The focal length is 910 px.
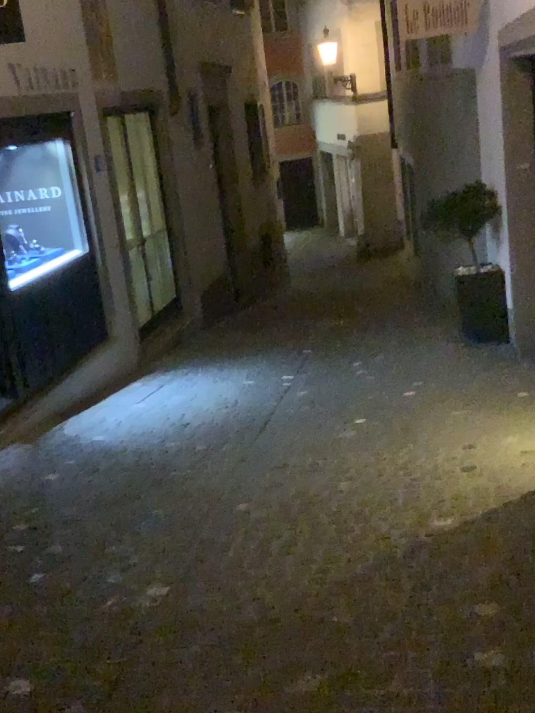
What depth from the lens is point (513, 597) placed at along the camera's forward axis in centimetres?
326

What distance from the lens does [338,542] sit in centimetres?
398

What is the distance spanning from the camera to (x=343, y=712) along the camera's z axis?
8.91 ft

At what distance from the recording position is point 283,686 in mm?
2899

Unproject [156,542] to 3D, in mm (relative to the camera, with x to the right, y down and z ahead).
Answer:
(-512, 851, 4244)

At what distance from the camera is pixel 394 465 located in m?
4.77

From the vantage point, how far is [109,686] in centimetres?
303

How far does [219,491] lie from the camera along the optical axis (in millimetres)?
4856

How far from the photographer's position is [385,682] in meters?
2.84

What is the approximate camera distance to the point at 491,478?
4363 millimetres
